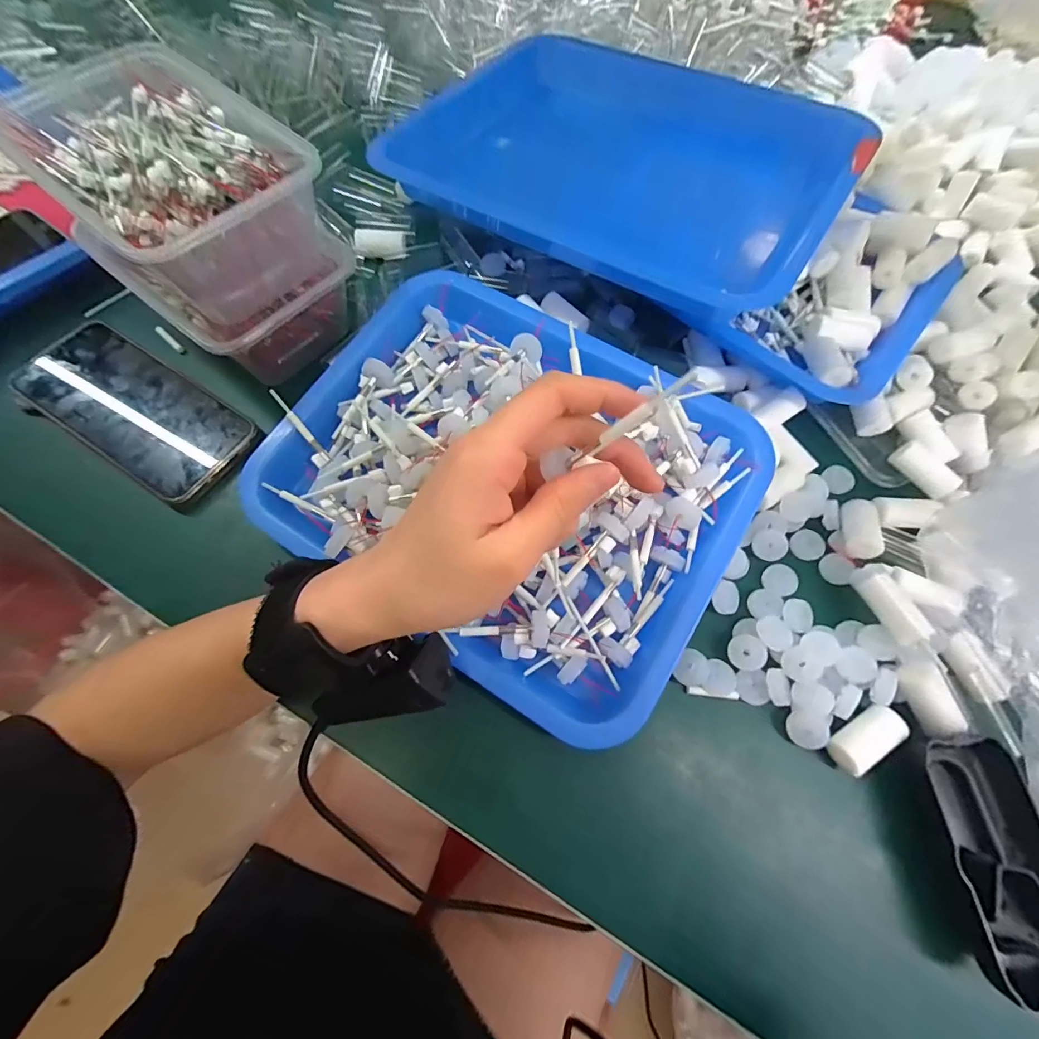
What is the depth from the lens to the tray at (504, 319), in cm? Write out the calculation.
Opposite edges: (329, 365), (703, 614)
Real size parallel to the image plane ≈ 28.7 cm
Size in the image = sqrt((703 - 329)^2 + (614 - 365)^2) = 449 px
Focal length ≈ 440 px
Distance from the camera = focal length * real size / size in the image = 440 * 28.7 / 449 = 28.1 cm
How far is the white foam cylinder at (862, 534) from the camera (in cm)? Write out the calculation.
Opposite edges: (862, 499), (862, 561)
Real size parallel to the image plane ≈ 4.1 cm
Size in the image = 561 - 499 = 62 px
Distance from the camera = focal length * real size / size in the image = 440 * 4.1 / 62 = 29.1 cm
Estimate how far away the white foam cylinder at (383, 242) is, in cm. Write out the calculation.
Opposite edges: (352, 243), (407, 246)
Real size parallel to the image plane ≈ 4.8 cm
Size in the image = sqrt((407 - 352)^2 + (246 - 243)^2) = 55 px
Distance from the camera = focal length * real size / size in the image = 440 * 4.8 / 55 = 38.4 cm
